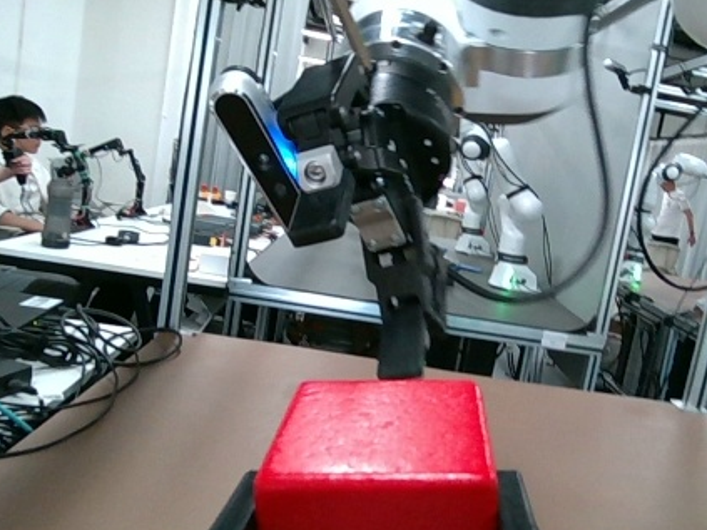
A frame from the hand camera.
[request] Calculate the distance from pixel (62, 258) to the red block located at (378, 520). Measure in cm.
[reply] 224.5
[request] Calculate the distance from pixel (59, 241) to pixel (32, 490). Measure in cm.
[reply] 171.2
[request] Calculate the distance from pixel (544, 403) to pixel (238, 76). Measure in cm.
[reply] 112.5
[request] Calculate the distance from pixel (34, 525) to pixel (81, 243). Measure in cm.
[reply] 185.7
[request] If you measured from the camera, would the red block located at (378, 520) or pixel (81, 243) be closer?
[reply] red block located at (378, 520)
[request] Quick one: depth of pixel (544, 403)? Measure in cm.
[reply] 131.2
